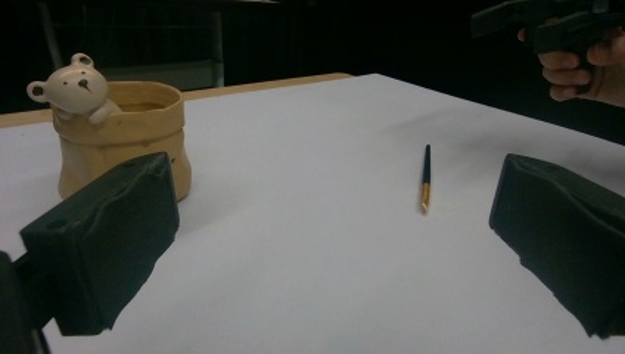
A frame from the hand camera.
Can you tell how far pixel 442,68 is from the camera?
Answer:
approx. 100.9 centimetres
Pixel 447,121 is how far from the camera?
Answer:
approx. 49.4 centimetres
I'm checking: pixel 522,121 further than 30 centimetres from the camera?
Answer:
yes
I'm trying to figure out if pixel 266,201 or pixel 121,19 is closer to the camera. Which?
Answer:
pixel 266,201
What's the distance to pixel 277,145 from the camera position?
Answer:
approx. 35.3 centimetres
